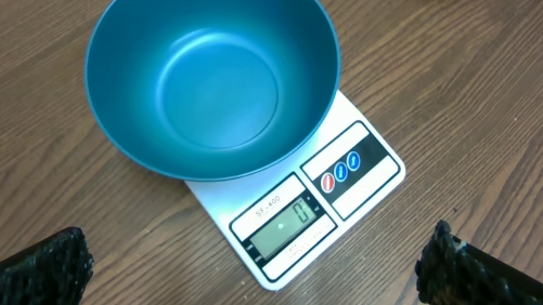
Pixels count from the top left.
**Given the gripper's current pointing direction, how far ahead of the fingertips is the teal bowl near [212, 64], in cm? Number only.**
22.2

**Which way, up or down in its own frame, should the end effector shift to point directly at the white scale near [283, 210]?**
down

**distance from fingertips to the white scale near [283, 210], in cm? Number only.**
18.5

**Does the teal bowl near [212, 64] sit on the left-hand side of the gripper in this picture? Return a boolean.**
True

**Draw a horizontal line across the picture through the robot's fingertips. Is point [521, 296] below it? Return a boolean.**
True

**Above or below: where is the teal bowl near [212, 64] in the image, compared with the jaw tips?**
Above

